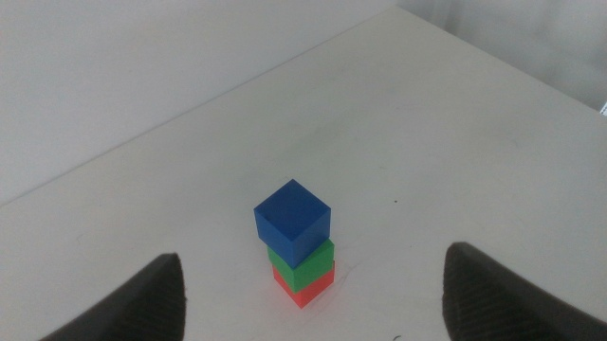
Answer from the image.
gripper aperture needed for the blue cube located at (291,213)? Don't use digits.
three inches
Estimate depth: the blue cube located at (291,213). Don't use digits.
fifteen inches
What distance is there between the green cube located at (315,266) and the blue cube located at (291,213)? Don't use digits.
three inches
